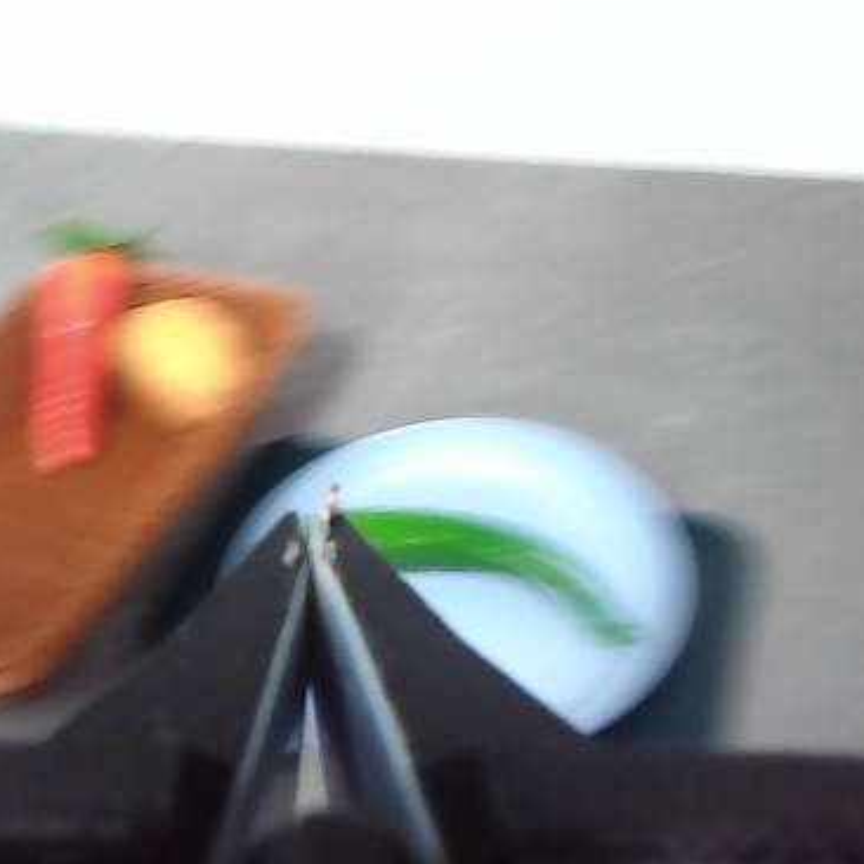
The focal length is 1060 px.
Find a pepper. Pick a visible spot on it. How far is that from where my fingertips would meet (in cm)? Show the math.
Where the fingertips would meet: pixel (320, 589), depth ≈ 12.3 cm
Pepper: pixel (492, 551), depth ≈ 49.2 cm
Ahead = object depth − fingertip depth = 49.2 − 12.3 = 36.9 cm
Right of the fingertips ≈ 8.3 cm
Down from the fingertips ≈ 7.1 cm
Distance = √(ahead² + right² + down²) = √(36.9² + 8.3² + 7.1²) = 38.5 cm
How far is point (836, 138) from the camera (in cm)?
70.8
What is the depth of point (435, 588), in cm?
50.8
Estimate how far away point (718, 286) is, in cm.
65.2
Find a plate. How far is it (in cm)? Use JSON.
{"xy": [614, 586], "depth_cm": 48.3}
